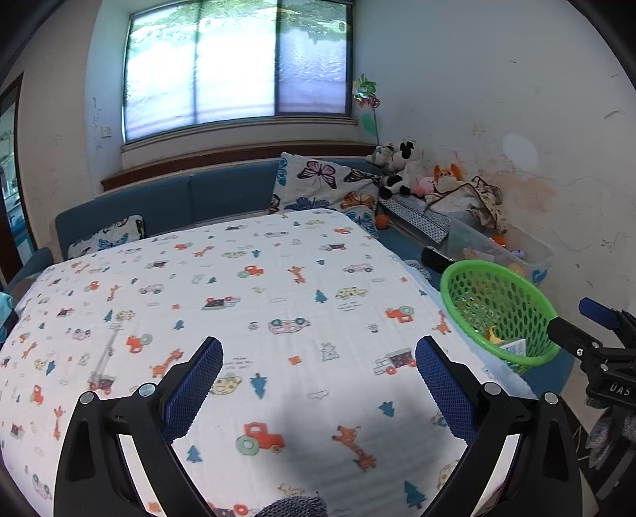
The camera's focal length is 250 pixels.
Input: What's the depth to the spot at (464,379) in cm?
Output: 7.2
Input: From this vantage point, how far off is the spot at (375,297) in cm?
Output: 36.0
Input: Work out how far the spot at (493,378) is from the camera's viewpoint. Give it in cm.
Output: 22.1
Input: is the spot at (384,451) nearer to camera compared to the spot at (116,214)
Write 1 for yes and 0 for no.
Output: 1
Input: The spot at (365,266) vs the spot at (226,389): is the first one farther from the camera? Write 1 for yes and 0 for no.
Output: 1
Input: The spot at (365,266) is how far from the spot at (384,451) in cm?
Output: 31.3
